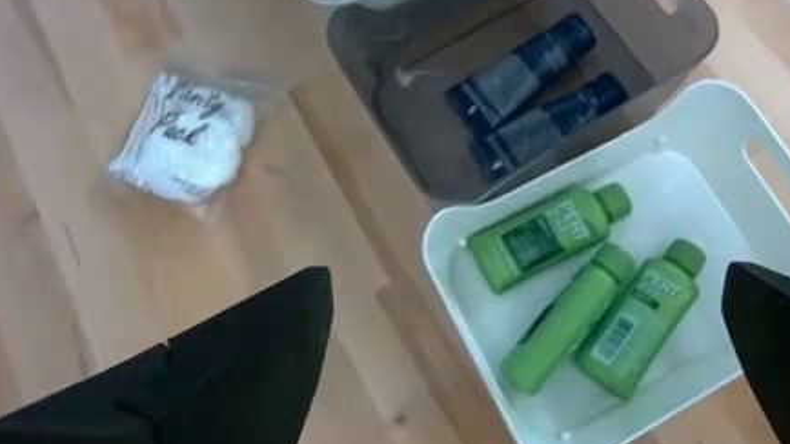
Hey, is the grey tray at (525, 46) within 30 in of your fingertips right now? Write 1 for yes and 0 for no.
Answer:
1
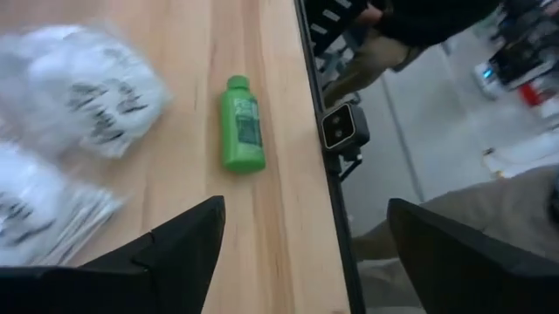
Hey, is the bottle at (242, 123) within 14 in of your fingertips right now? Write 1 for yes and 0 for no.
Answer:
1
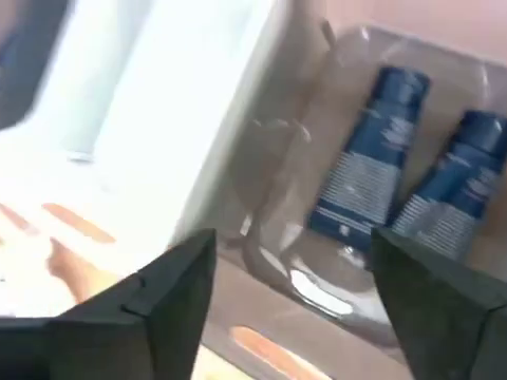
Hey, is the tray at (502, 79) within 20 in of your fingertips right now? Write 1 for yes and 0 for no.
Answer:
1
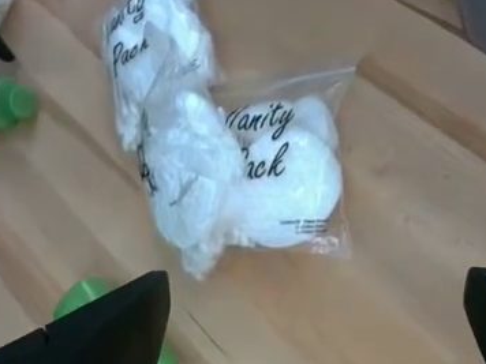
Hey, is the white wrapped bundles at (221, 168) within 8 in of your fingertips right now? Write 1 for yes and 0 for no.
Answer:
1
